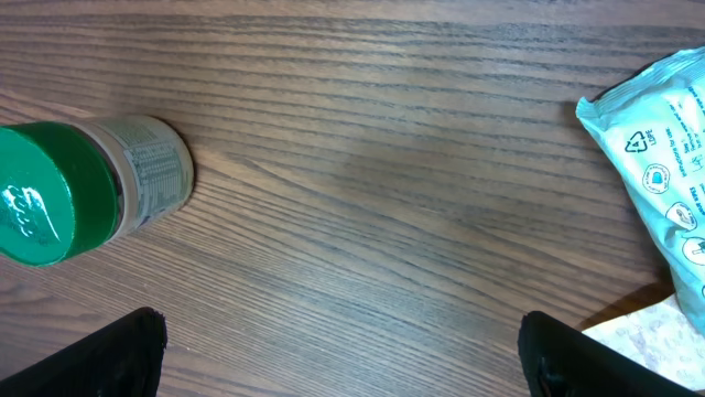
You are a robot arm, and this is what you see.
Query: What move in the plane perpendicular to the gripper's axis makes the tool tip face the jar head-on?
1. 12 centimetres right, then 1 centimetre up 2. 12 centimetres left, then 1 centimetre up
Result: 2.
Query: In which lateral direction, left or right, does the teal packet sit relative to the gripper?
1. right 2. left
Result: 1.
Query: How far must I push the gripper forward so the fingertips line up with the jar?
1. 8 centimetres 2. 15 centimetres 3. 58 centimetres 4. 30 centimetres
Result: 1.
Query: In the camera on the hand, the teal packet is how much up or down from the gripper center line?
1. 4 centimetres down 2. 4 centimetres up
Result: 2.
